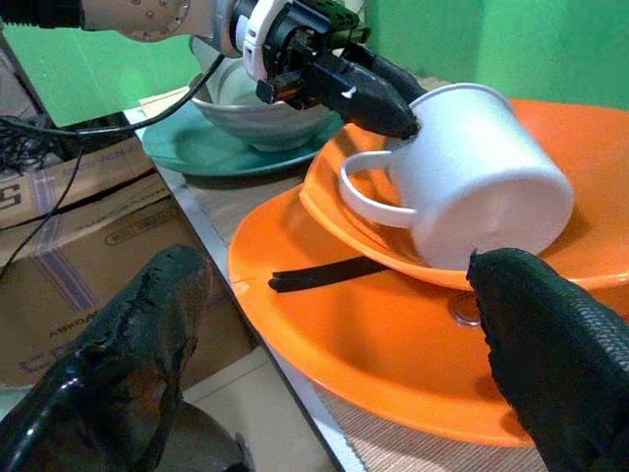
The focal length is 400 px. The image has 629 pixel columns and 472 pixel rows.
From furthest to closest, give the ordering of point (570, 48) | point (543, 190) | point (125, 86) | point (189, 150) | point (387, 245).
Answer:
point (125, 86) → point (189, 150) → point (570, 48) → point (387, 245) → point (543, 190)

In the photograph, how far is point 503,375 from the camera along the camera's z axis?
8.4 cm

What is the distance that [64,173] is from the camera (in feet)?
2.614

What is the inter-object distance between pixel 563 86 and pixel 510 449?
1.033 ft

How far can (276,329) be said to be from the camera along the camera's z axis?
203 mm

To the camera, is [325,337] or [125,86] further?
[125,86]

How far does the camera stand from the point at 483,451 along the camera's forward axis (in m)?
0.151

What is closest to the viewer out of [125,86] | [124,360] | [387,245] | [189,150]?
[124,360]

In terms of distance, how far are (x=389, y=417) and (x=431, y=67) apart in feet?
1.386

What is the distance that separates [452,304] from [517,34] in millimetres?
287

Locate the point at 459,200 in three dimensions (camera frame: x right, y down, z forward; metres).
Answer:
(0.065, -0.014, 0.179)

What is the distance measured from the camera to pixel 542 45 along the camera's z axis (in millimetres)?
342

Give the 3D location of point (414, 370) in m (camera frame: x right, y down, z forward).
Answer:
(0.045, 0.062, 0.179)

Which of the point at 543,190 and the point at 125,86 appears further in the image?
the point at 125,86

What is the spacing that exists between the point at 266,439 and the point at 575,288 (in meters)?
0.820

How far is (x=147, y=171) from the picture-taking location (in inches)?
29.46

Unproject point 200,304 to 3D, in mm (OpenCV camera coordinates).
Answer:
(-26, 16, 90)

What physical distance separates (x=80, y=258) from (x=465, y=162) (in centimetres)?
66.3

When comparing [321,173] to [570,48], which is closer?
[321,173]

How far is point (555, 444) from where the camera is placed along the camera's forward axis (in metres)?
0.068

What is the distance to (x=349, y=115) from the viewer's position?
21.2 cm

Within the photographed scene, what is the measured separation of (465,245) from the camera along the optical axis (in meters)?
0.194

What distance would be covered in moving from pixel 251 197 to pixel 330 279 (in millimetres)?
123
